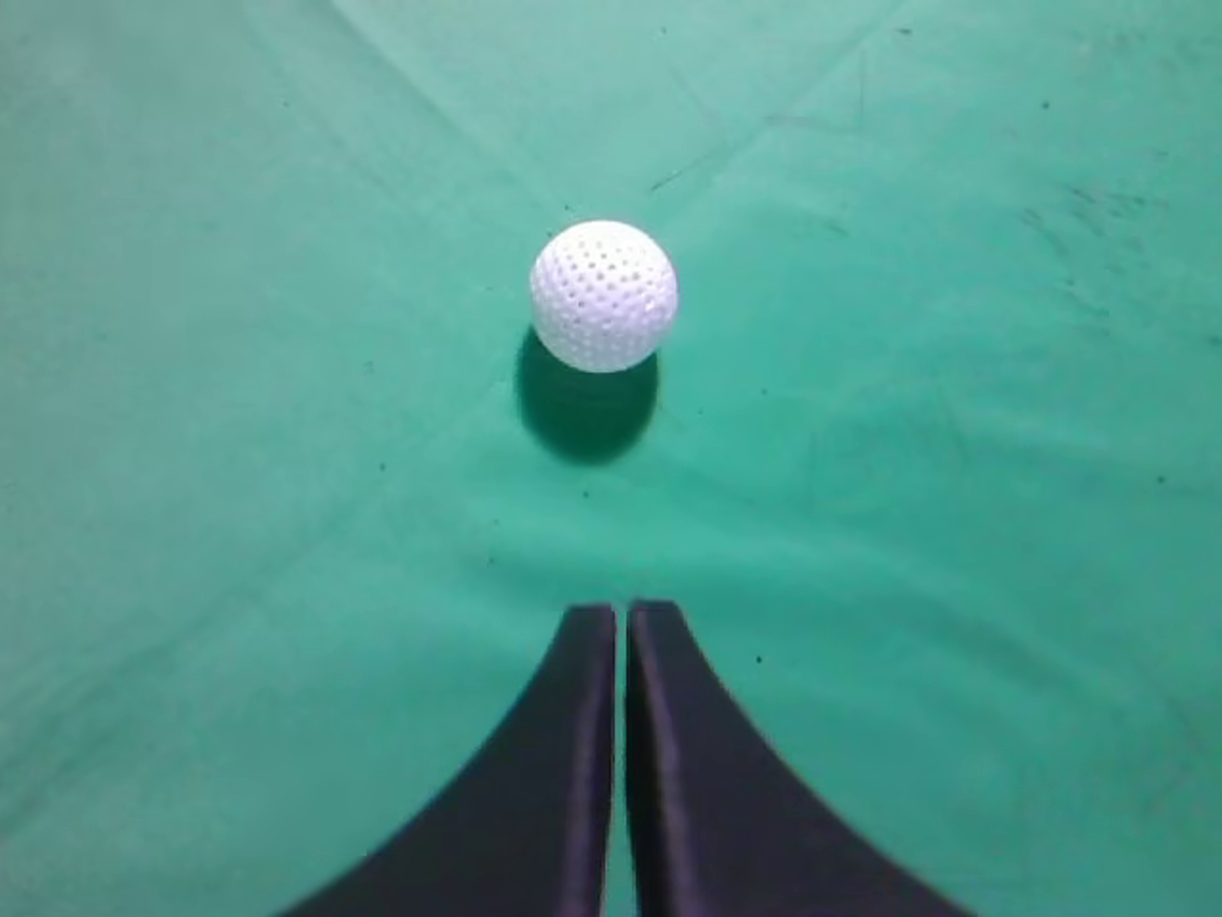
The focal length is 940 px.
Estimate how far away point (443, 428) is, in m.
0.26
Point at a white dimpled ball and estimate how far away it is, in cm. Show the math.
Position in the image: (604, 285)
Edges: (604, 220), (604, 371)
Size in pixels = 371 - 220 = 151 px
Actual size ~ 3.9 cm
Depth = focal length * actual size / size in pixels = 940 * 3.9 / 151 = 24.3 cm
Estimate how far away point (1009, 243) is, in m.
0.30
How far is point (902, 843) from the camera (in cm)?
24.6
